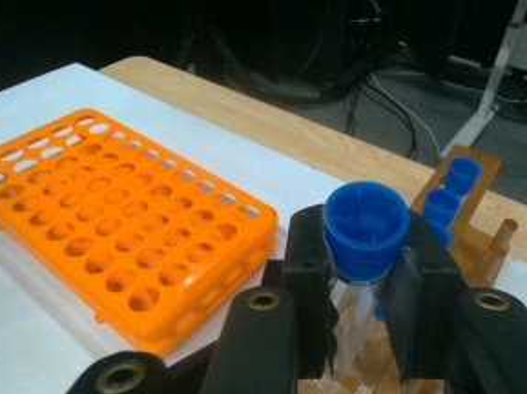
**Pick farther or closer: relative to the camera, which way must the orange rack at (152, 236) move to reach the blue cap at (365, 210)?
1: closer
2: farther**
1

**The orange rack at (152, 236) is fixed in place; which horizontal direction should the blue cap at (365, 210) be shifted to reach it?
1: right
2: left**
2

